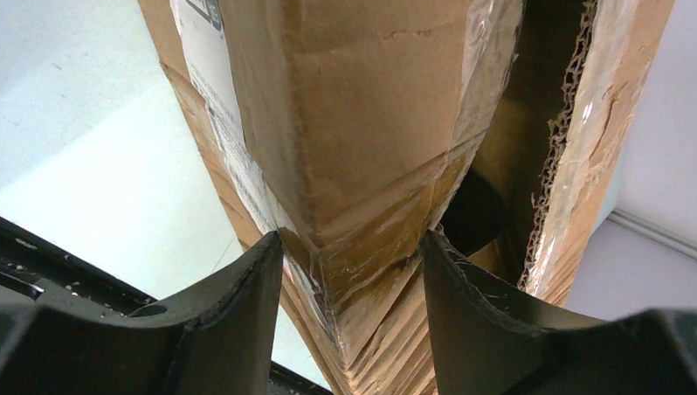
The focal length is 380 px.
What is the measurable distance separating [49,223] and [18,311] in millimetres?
252

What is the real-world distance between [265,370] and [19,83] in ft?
0.665

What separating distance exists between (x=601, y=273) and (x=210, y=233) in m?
0.911

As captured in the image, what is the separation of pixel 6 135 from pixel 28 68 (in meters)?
0.038

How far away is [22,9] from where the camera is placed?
0.613 feet

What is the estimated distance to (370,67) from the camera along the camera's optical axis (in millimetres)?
74

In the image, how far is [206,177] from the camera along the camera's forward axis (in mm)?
278

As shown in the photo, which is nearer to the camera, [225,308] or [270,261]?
[225,308]

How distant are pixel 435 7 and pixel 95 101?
21.8cm

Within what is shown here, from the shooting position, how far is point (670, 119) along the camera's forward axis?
64.0 cm

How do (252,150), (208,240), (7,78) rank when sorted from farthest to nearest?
(208,240), (7,78), (252,150)

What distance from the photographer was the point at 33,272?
0.795ft

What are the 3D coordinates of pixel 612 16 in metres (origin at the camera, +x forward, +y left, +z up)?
(0.095, -0.069, 0.047)

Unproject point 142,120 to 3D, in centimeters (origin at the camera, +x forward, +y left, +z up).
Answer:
(23.7, 12.9, 4.8)

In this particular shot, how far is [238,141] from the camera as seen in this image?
131 millimetres

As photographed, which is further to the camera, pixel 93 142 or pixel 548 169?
pixel 93 142

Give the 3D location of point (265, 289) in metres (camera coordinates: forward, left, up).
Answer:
(0.107, 0.023, -0.026)

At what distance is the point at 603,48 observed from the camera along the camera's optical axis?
0.324 feet

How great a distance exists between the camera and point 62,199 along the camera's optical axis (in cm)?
23.3

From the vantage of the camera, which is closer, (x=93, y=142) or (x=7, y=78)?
(x=7, y=78)

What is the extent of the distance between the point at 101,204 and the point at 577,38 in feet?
0.890

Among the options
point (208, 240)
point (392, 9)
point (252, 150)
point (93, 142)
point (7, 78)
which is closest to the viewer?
point (392, 9)

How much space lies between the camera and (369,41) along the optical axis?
7.0cm
